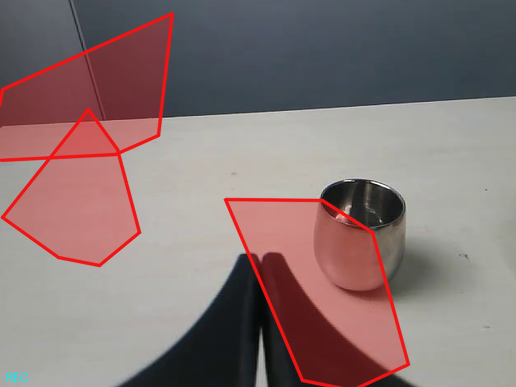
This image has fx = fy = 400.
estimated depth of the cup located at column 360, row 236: 32.1 centimetres.
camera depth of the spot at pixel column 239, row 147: 61.7 centimetres.
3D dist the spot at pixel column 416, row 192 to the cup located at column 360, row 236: 20.9 centimetres.
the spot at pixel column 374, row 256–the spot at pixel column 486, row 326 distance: 10.6 centimetres.
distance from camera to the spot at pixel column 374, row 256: 33.0 centimetres.
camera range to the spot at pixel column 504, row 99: 72.3 centimetres.
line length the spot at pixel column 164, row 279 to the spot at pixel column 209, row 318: 32.6 centimetres.
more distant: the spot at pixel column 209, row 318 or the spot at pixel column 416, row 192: The spot at pixel column 416, row 192.
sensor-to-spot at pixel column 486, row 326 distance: 33.4 centimetres.
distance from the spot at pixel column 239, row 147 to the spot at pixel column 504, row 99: 48.8 centimetres.
